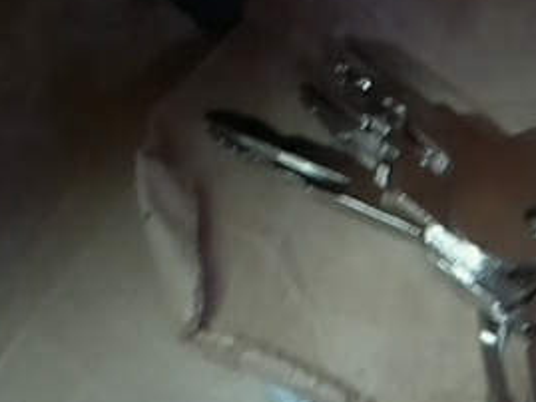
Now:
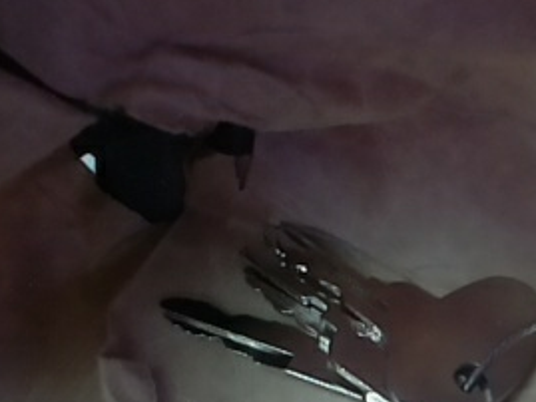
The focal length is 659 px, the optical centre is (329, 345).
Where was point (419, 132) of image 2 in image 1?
out of view
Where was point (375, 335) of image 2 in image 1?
[440, 164]
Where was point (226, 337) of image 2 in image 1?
[277, 157]
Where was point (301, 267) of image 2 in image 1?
[364, 82]
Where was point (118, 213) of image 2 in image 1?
[168, 19]
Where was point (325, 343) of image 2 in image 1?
[383, 173]
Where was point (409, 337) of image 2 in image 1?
[476, 174]
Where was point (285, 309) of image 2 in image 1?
[342, 134]
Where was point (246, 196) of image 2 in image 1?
[314, 3]
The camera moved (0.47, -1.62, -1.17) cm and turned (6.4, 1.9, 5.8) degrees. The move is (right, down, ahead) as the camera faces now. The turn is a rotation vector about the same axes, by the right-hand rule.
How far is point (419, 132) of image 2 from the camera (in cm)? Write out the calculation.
Match in image 1: out of view, so can't triangulate
Depth by eye ≈ 11.7 cm
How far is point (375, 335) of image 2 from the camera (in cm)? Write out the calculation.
Match in image 1: (440, 164)
Lens distortion: small
Corrected for the turn = (440, 164) rotated by (-6.4, -1.9, -5.8) degrees = (401, 233)
Shift in y = 233 − 335 = -102 px
Pixels from centre = 233 − 345 = -112 px
Depth = (focal length × move down − pixels from centre × move ahead) ÷ shift = (659 × (-1.62) − (-112) × (-1.17)) ÷ (-102) = (-1067.58 − 131.04) ÷ (-102) = -1198.62 ÷ (-102) = 11.8 cm
